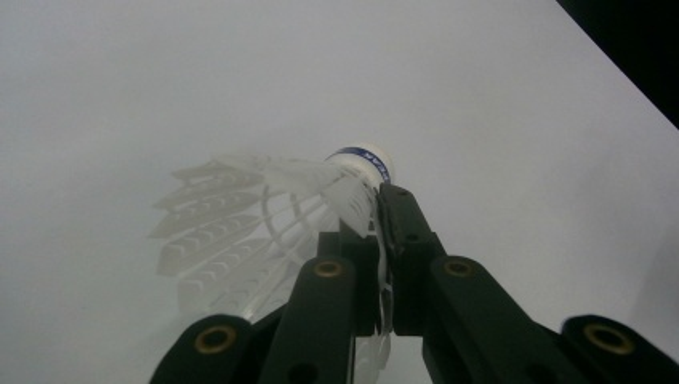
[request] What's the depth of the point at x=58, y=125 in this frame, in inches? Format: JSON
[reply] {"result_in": 6.0}
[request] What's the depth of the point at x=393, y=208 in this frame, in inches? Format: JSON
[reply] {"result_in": 3.7}
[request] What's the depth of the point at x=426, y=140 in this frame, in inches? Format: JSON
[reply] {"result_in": 9.0}
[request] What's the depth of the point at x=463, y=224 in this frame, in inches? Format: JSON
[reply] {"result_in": 8.3}
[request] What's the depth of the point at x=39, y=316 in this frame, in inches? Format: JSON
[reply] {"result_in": 4.9}
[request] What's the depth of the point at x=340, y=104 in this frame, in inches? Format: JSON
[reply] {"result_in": 8.4}
